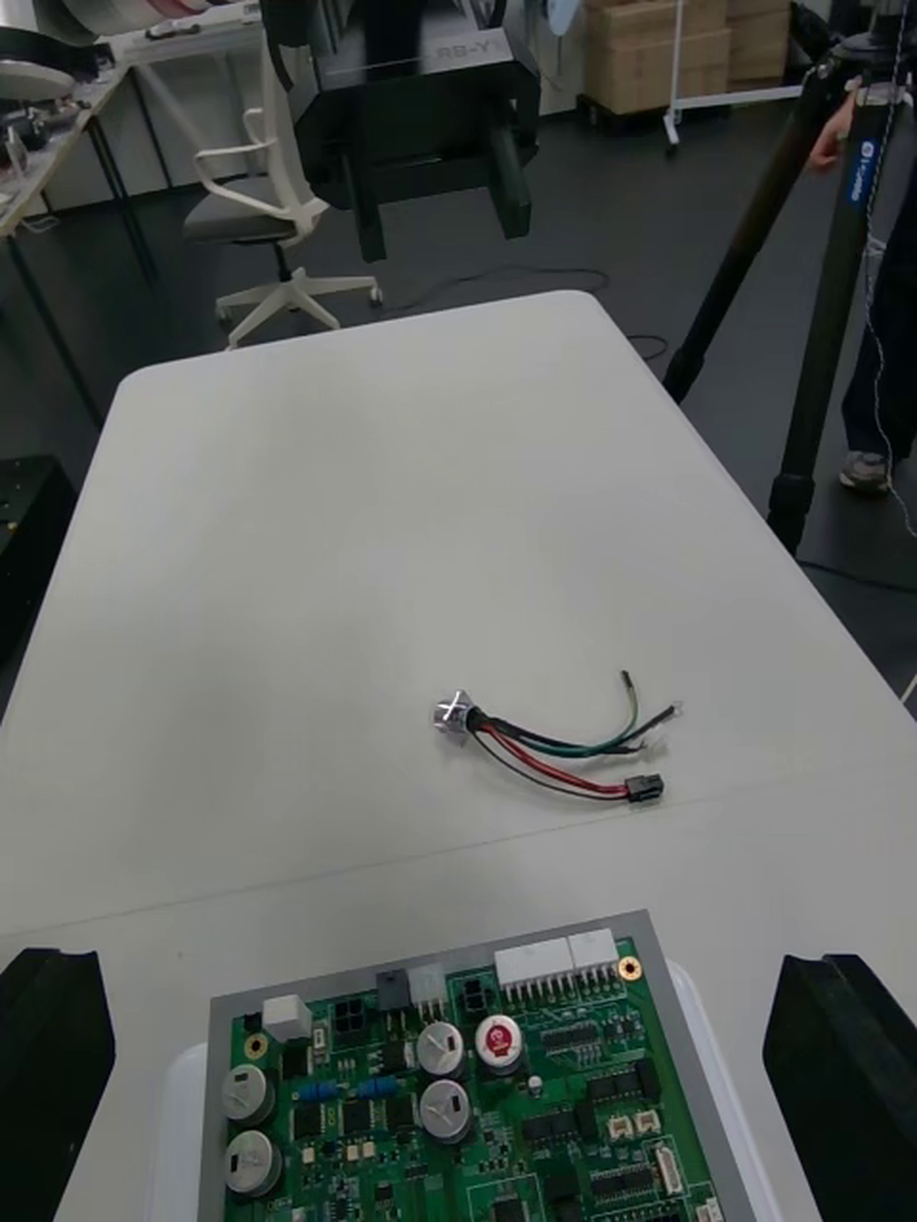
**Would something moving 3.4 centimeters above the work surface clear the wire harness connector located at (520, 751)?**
yes

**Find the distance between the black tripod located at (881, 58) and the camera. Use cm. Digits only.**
78.9

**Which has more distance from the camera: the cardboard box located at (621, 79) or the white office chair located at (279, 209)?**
cardboard box

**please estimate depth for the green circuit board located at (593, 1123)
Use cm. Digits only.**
27.0

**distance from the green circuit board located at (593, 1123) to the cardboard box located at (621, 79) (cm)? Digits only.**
500.8

